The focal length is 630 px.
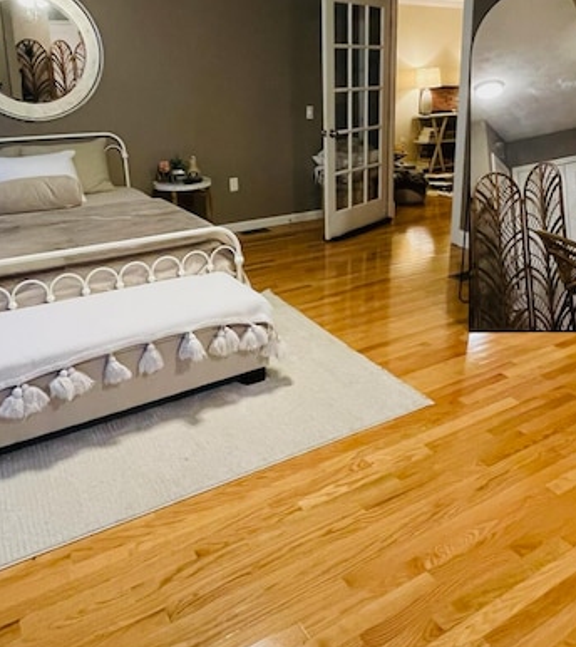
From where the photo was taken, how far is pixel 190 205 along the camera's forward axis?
5.32 metres

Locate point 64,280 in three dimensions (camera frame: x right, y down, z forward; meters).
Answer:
(-1.02, -0.19, 2.91)

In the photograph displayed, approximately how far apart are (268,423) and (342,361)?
0.68 m

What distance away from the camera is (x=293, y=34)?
573 cm

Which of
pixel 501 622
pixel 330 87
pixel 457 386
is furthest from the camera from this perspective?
pixel 330 87

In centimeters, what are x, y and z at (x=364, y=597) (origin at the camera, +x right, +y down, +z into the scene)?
(22, 79, 175)

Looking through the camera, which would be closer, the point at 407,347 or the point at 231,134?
the point at 407,347

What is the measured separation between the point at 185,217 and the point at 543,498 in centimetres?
251

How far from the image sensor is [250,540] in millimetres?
2000

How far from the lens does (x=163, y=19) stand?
200 inches

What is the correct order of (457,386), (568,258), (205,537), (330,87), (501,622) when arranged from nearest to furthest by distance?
1. (501,622)
2. (205,537)
3. (457,386)
4. (568,258)
5. (330,87)

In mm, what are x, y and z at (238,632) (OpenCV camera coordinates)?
(-133, 842, 1659)

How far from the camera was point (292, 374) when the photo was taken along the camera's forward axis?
10.1 ft

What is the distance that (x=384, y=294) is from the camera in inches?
164

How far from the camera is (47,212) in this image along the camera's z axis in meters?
3.96

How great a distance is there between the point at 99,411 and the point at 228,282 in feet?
2.78

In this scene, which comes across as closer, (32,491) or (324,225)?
(32,491)

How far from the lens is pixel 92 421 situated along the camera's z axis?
8.62ft

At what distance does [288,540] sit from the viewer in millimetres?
1993

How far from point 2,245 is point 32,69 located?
6.80 ft

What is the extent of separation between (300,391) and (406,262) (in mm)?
2226

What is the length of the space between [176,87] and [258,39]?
888 millimetres

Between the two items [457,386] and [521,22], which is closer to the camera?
[457,386]
